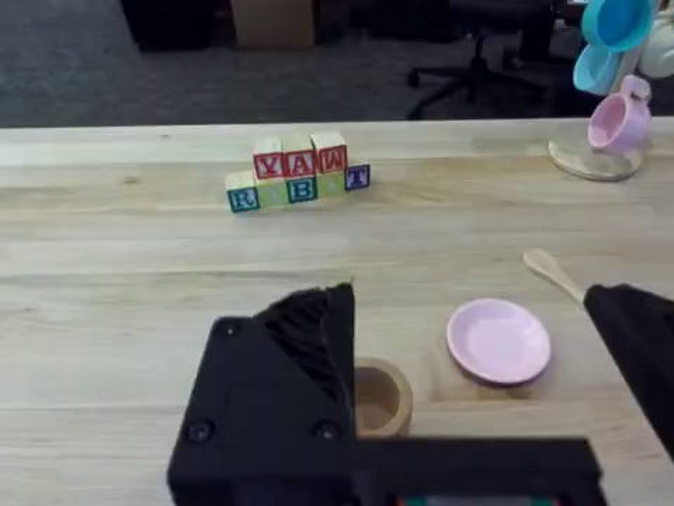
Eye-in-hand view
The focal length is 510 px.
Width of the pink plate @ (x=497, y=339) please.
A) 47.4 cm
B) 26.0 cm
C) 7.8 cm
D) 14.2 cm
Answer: C
